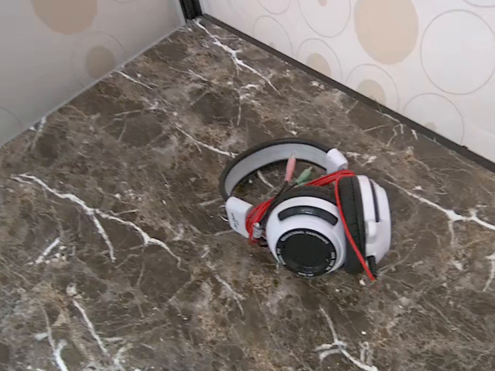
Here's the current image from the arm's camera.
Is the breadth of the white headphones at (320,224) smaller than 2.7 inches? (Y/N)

N

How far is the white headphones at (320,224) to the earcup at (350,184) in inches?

I'd say 2.0 inches.

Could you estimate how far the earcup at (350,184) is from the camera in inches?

Approximately 15.4 inches.

